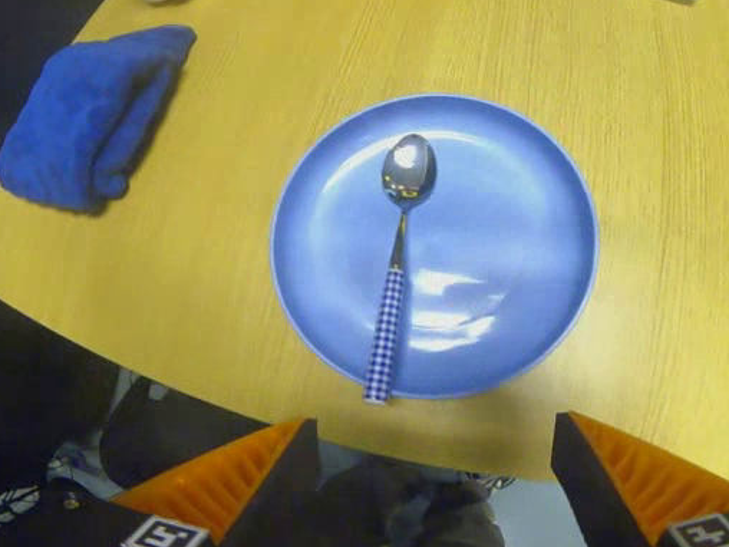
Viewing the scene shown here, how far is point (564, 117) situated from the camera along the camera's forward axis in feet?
0.975

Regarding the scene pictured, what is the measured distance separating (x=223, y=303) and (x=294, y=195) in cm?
10.7

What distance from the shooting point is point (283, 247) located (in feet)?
0.986

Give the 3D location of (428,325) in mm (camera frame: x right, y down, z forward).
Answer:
(39, 37, 291)

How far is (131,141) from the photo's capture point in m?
0.351

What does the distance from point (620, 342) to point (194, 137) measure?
37.5cm

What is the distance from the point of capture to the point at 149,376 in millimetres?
345

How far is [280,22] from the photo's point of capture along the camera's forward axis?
376 mm

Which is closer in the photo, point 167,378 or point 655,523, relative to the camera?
point 655,523

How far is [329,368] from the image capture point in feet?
1.016

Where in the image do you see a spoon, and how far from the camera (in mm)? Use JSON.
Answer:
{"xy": [398, 256], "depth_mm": 298}

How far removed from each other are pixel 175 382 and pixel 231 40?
13.74 inches

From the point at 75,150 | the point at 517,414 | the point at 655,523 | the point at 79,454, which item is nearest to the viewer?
the point at 655,523

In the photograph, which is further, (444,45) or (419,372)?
(444,45)

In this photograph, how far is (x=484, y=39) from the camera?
32.3 cm

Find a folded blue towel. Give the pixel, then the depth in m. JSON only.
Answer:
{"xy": [93, 117], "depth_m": 0.316}

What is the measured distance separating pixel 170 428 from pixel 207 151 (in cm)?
54.3

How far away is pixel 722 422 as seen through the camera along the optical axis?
23.3 centimetres

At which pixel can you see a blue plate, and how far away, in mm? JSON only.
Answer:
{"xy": [501, 227], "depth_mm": 290}

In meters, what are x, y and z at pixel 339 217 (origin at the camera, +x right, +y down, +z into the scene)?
(-0.017, -0.043, 0.314)
